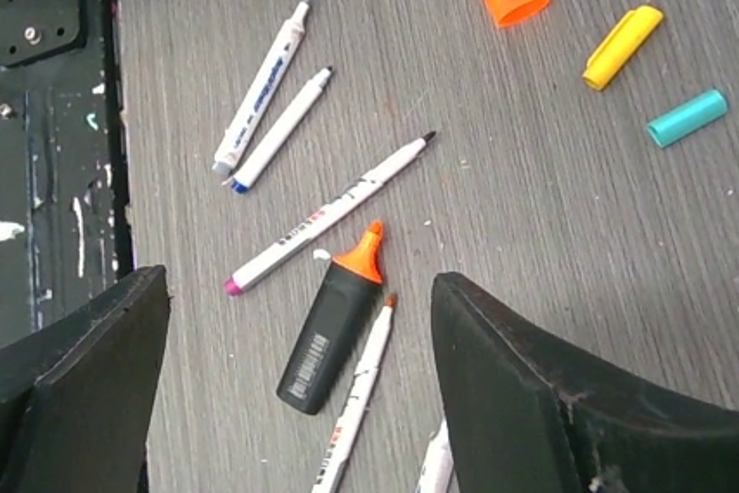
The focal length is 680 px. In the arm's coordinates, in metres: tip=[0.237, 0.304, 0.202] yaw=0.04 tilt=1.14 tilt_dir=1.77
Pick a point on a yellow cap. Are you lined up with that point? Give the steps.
Yellow cap: pixel (637, 23)
Going straight down, the gripper lands at: (434, 330)
Offset right in the picture: about 0.102 m
Offset up in the picture: about 0.133 m
Picture right, in the arm's axes = (cos(yaw), sin(yaw)) = (cos(0.04), sin(0.04)) = (0.999, 0.040)
Picture up, in the arm's axes = (-sin(yaw), cos(yaw)) = (-0.040, 0.999)
Move = offset right * picture right + offset up * picture up = 0.102 * (0.999, 0.040) + 0.133 * (-0.040, 0.999) = (0.097, 0.137) m
Goal = tip + move = (0.237, 0.304) + (0.097, 0.137) = (0.334, 0.441) m
Length of the move = sqrt(0.097^2 + 0.137^2) = 0.168 m
Lined up (within 0.02 m)? 0.168 >= 0.02, so no
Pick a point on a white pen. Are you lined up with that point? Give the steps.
White pen: pixel (237, 135)
Going straight down, the gripper lands at: (434, 330)
Offset right in the picture: about -0.102 m
Offset up in the picture: about 0.108 m
Picture right, in the arm's axes = (cos(yaw), sin(yaw)) = (cos(0.04), sin(0.04)) = (0.999, 0.040)
Picture up, in the arm's axes = (-sin(yaw), cos(yaw)) = (-0.040, 0.999)
Move = offset right * picture right + offset up * picture up = -0.102 * (0.999, 0.040) + 0.108 * (-0.040, 0.999) = (-0.106, 0.104) m
Goal = tip + move = (0.237, 0.304) + (-0.106, 0.104) = (0.131, 0.408) m
Length of the move = sqrt((-0.106)^2 + 0.104^2) = 0.148 m
Lined up (within 0.02 m)? 0.148 >= 0.02, so no
